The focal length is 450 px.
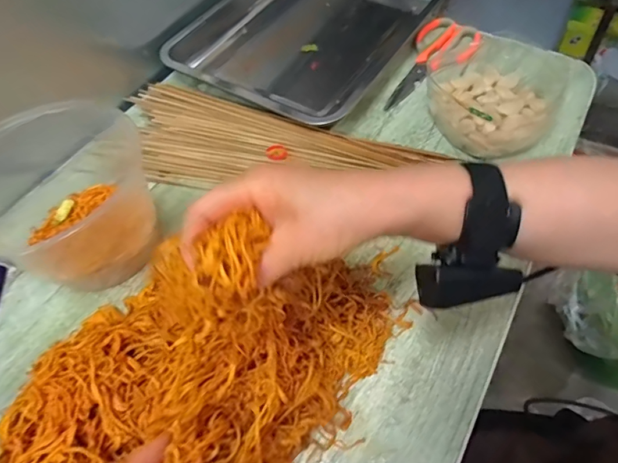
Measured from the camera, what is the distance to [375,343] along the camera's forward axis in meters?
0.410

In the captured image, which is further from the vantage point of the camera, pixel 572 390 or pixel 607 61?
pixel 607 61

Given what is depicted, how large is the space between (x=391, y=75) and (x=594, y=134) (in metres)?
0.862

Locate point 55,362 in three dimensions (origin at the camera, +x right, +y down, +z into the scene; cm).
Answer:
(-19.5, 10.0, 38.8)

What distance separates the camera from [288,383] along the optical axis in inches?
14.36

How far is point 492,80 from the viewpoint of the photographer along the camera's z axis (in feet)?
1.792

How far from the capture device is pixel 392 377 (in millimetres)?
406

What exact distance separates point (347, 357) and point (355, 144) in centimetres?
24.3

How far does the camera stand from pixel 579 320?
0.733 meters

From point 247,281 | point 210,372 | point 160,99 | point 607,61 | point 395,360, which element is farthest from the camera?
point 607,61

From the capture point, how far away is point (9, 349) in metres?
0.473

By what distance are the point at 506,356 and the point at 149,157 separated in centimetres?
78.4

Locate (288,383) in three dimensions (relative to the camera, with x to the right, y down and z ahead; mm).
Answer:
(-14, 117, 365)

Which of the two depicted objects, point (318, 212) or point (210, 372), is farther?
point (210, 372)

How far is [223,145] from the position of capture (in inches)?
22.10

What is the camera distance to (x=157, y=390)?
378 millimetres

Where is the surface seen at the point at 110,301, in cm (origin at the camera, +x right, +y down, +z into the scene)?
(-19.2, 6.6, 47.6)

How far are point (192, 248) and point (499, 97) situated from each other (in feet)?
1.404

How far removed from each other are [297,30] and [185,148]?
17.61 inches

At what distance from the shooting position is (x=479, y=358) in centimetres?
40.3

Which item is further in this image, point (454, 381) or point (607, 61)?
point (607, 61)

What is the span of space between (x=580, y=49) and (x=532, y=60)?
123.6 centimetres

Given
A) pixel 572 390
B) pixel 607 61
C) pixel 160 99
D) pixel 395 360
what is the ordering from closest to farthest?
pixel 395 360, pixel 160 99, pixel 572 390, pixel 607 61
